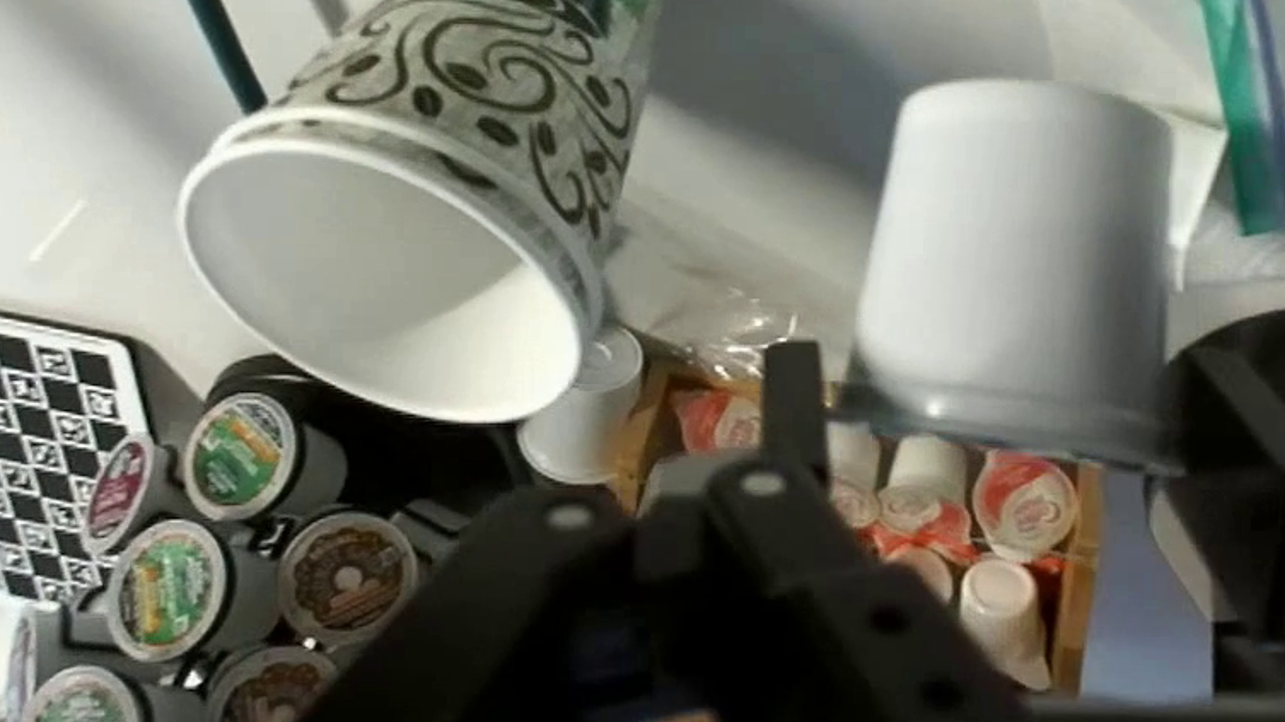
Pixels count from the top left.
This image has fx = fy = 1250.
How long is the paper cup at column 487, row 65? 12.0 centimetres
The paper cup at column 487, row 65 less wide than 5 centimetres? no
